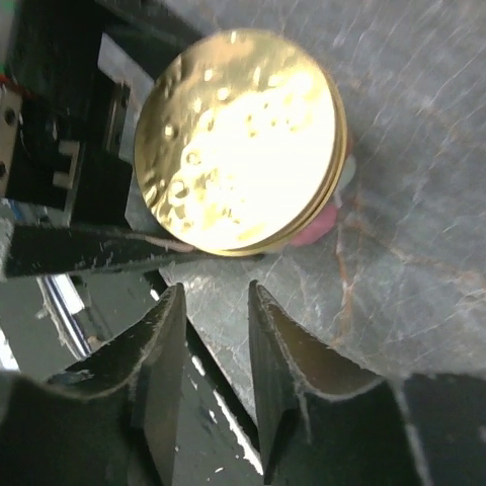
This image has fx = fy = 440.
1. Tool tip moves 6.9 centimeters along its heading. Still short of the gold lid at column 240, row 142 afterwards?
No.
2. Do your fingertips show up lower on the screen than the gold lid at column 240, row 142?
Yes.
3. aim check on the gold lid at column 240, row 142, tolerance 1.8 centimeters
No.
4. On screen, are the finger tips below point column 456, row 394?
No.
